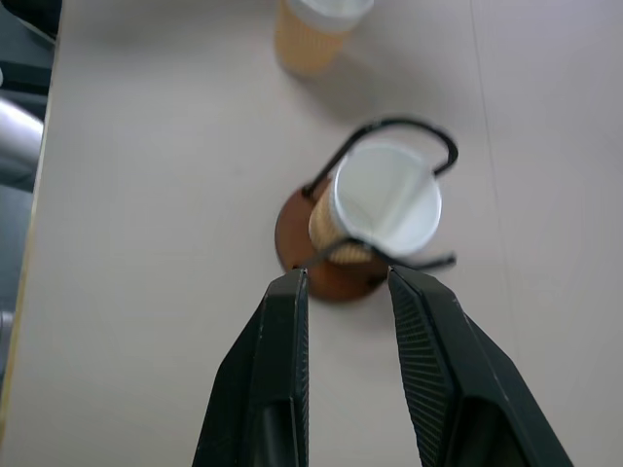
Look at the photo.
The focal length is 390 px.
1. Which lies at a shorter distance from the camera: the spot at pixel (43, 327) or the spot at pixel (537, 408)?
the spot at pixel (537, 408)
2. i need the depth for the spot at pixel (491, 93)
Roughly is fine. Say it as you would aloud.
forty-three centimetres
3. Tell me: the spot at pixel (488, 139) or the spot at pixel (70, 127), which is nearer the camera?
the spot at pixel (70, 127)
4. I need the actual distance from the spot at pixel (43, 327) to the spot at pixel (537, 408), not the on-screen one. Roughly is fine. Say it as you would aloud.
thirty-one centimetres
5. How far would I have to move to get from the spot at pixel (488, 139) to the spot at pixel (445, 393) in a straight line? Roughly is fine. Say it as you would aloud.
forty-one centimetres
6. what depth is the spot at pixel (445, 393) at
Roughly is fine. Say it as you would aloud.
six centimetres
7. Distance, the spot at pixel (70, 127) to the spot at pixel (251, 88)? Roughly is fine. Say it as you would aloud.
sixteen centimetres
8. Tell me the distance from the camera to the spot at pixel (251, 88). Roughly is fine. Say it as you would aloud.
thirty-six centimetres
